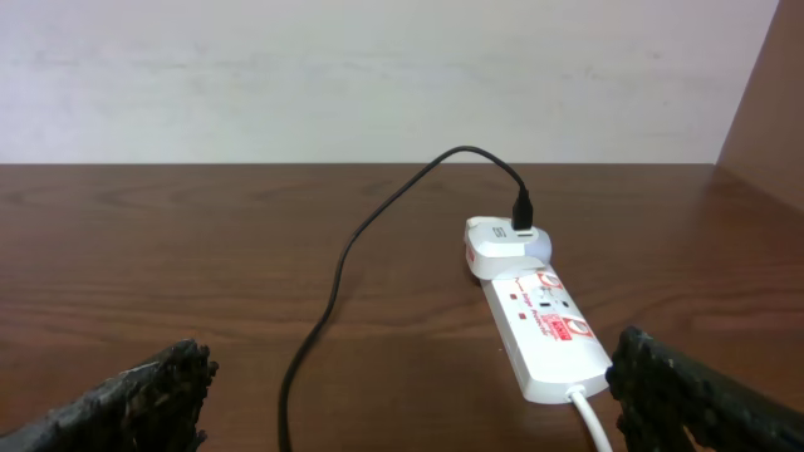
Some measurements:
If the camera's axes are x right, y down, z forward, what are the coordinates of the socket relative to the camera, in centimeters?
Answer: 10.4, 7.6, 29.5
Locate the charger in 3D relative to the camera. Output x, y, z in centimeters, where the axes are x right, y down, z forward.
Answer: -2.5, -1.0, 46.0
